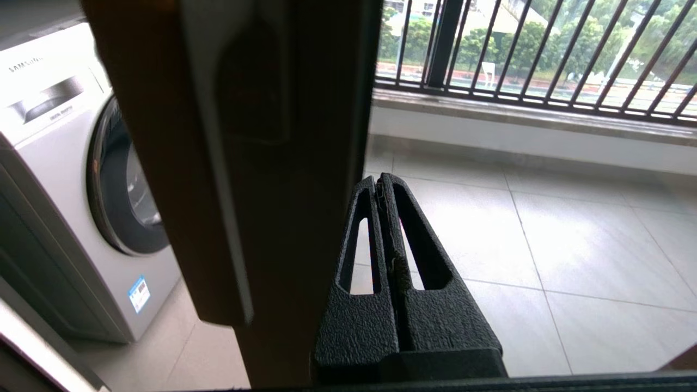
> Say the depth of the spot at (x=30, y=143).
approx. 58.4 cm
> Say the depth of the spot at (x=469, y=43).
approx. 177.5 cm
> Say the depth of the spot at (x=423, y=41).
approx. 181.9 cm
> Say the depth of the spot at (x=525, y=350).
approx. 116.7 cm
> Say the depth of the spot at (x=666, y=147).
approx. 180.7 cm
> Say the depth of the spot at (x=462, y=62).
approx. 184.0 cm
